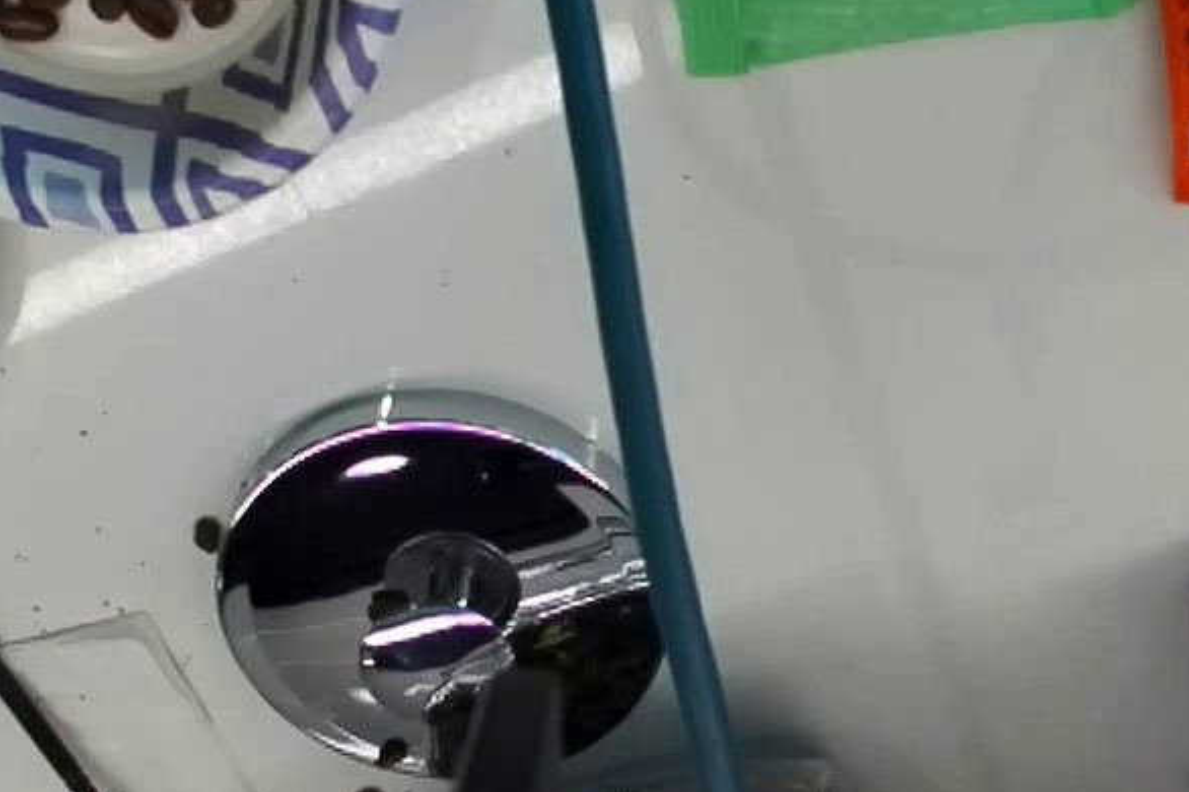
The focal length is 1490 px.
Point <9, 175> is 3.2 cm above the tabletop.
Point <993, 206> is 0.0 cm above the tabletop.
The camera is 35.2 cm above the tabletop.
